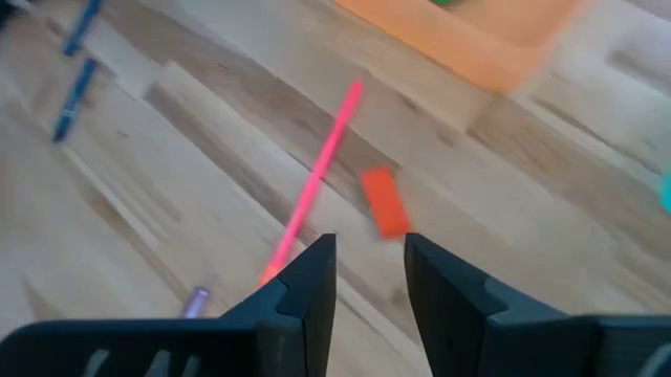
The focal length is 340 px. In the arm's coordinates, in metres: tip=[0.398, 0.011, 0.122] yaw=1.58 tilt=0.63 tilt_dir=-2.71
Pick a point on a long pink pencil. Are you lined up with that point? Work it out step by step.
Long pink pencil: at (314, 183)
Where the gripper would land if lowered straight down: (411, 254)
Gap right in the picture ≈ -0.070 m
Gap up in the picture ≈ 0.052 m
Picture right, in the arm's axes = (cos(yaw), sin(yaw)) = (cos(1.58), sin(1.58)) = (-0.009, 1.000)
Picture up, in the arm's axes = (-sin(yaw), cos(yaw)) = (-1.000, -0.009)
Move = gap right × picture right + gap up × picture up = -0.070 × (-0.009, 1.000) + 0.052 × (-1.000, -0.009) = (-0.051, -0.070) m
New position = tip + move = (0.398, 0.011) + (-0.051, -0.070) = (0.347, -0.059) m
Distance to move = √((-0.051)² + (-0.070)²) = 0.087 m
Lined up (within 0.02 m)? 0.087 ≥ 0.02, so no
